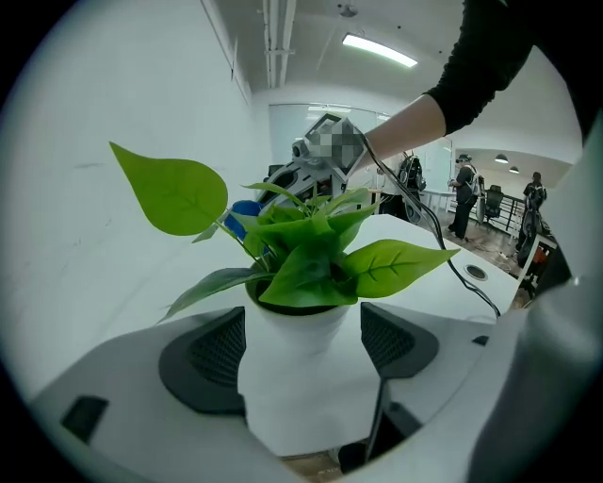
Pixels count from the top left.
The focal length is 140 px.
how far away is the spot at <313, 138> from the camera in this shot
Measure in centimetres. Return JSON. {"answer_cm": 20}
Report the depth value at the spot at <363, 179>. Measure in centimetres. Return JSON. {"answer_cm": 249}
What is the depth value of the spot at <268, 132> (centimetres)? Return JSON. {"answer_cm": 196}
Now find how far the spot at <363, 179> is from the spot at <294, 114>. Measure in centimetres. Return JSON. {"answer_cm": 169}
